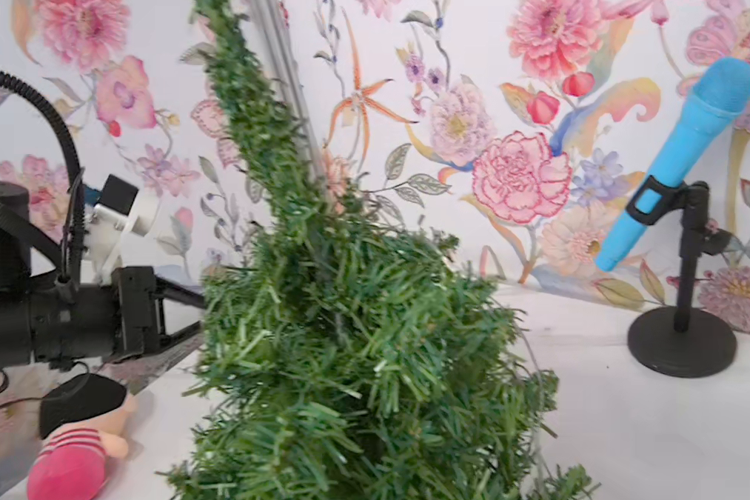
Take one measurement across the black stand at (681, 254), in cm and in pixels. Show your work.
Real size ≈ 19.3 cm
Edges: (681, 186), (682, 377)
Apparent size = √((682 - 681)² + (377 - 186)²) = 191 px
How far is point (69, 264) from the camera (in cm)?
37.4
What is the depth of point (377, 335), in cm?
20.8
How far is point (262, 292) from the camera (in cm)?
22.2
